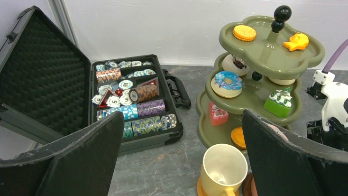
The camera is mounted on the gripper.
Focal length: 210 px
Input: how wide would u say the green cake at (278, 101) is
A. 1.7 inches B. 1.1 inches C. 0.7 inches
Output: A
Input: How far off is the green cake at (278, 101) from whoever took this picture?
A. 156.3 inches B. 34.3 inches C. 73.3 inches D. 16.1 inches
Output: D
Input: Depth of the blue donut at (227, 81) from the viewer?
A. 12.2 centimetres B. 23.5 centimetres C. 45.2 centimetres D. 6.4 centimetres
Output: C
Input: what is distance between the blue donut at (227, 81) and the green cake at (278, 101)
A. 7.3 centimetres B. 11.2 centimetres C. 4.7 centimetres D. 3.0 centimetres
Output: B
